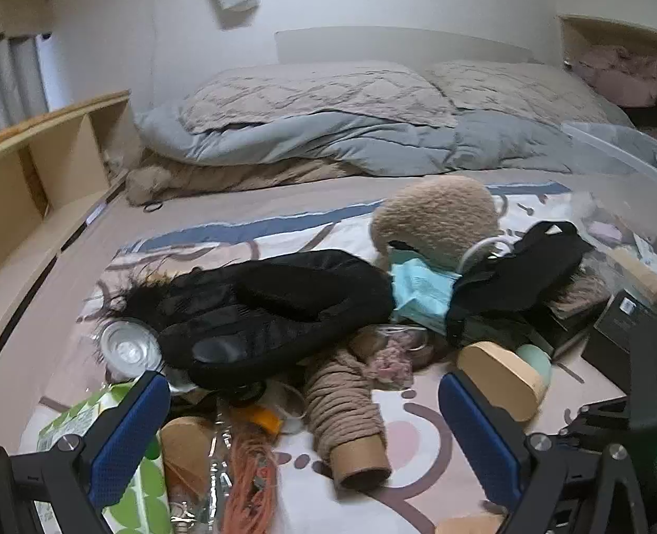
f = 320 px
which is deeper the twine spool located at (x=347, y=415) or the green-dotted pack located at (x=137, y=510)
the twine spool

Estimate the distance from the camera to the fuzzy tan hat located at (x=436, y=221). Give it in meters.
about 0.313 m

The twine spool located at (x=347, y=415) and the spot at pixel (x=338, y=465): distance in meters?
about 0.037 m

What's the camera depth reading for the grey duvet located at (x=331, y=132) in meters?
about 0.685 m

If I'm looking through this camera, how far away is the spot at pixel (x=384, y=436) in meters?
about 0.211 m

